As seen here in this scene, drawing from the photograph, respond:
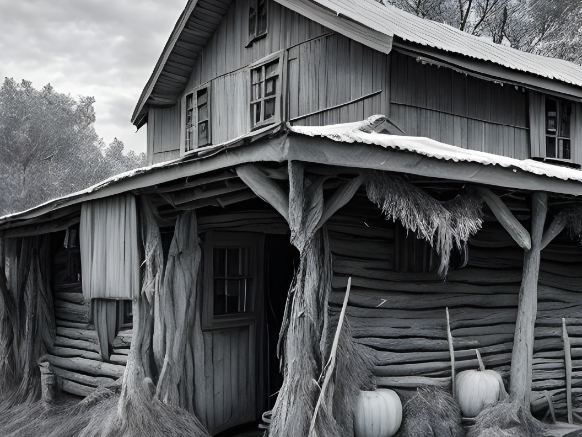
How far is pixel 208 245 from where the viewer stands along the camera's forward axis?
8.06 meters

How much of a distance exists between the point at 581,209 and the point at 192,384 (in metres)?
4.88

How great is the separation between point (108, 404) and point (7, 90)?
80.5ft

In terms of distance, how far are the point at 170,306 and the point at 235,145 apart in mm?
2547

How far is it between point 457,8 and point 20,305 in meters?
18.1

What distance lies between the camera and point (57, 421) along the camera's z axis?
8.89 m

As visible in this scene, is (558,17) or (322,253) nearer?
(322,253)

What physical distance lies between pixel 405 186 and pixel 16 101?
26.1 m

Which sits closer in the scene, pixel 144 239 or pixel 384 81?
pixel 144 239

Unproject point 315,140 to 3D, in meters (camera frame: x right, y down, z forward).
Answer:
(0.20, -0.63, 5.52)

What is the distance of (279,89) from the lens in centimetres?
1187

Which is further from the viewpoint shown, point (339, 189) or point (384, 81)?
point (384, 81)

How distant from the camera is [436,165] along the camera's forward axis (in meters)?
6.23

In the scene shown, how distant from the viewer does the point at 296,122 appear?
461 inches

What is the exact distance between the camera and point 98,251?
8476 millimetres

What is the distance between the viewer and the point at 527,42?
23.5 meters

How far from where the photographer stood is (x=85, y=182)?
30.4 m

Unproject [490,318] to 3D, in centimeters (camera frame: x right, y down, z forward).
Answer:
(231, 115, 785)

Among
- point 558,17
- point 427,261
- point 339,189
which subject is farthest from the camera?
point 558,17

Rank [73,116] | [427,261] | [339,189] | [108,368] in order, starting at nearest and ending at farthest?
[339,189]
[427,261]
[108,368]
[73,116]

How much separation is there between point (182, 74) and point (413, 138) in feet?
27.8

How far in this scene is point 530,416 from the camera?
23.8 ft

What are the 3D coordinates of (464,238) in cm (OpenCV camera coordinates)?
(167, 19, 647)
